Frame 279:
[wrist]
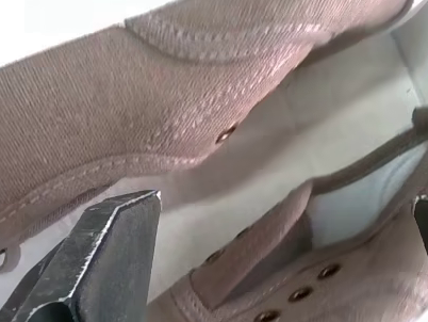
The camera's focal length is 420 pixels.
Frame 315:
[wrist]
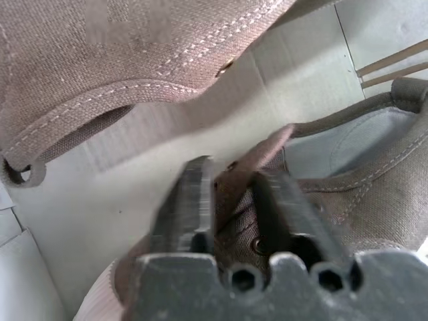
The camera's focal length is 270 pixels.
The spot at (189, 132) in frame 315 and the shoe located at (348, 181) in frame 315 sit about 7.6 cm from each other.
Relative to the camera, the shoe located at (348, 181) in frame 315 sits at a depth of 9.5 cm.
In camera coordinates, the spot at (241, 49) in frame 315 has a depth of 8.6 cm.
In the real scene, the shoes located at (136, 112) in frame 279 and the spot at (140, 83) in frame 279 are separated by 0.7 cm, point to point.
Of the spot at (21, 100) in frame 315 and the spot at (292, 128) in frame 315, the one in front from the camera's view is the spot at (21, 100) in frame 315.
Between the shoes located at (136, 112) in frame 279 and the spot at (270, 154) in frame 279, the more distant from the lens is the spot at (270, 154) in frame 279.
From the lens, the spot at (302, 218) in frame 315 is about 6.9 cm away.
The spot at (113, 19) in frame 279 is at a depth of 10.8 cm.
